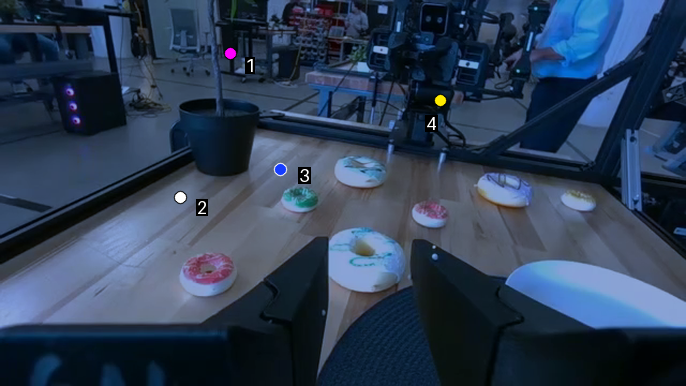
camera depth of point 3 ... 0.60 metres.
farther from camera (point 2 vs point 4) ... Point 4.
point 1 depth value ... 4.37 metres.
